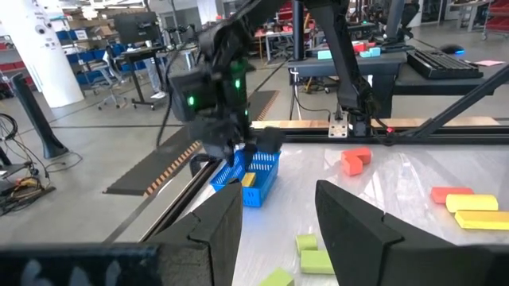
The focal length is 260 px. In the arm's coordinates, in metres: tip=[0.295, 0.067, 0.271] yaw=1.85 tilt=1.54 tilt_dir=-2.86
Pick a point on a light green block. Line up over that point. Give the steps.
Light green block: at (280, 274)
Spot straight below the gripper: below the picture
Error right in the picture: about -0.008 m
Error up in the picture: about 0.174 m
Picture right, in the arm's axes = (cos(yaw), sin(yaw)) = (cos(1.85), sin(1.85)) = (-0.276, 0.961)
Picture up, in the arm's axes = (-sin(yaw), cos(yaw)) = (-0.961, -0.276)
Move = error right * picture right + error up * picture up = -0.008 * (-0.276, 0.961) + 0.174 * (-0.961, -0.276) = (-0.165, -0.056) m
Goal = tip + move = (0.295, 0.067) + (-0.165, -0.056) = (0.130, 0.011) m
Length of the move = sqrt((-0.165)^2 + (-0.056)^2) = 0.174 m
Lined up to begin with (within 0.02 m)? 0.174 >= 0.02, so no
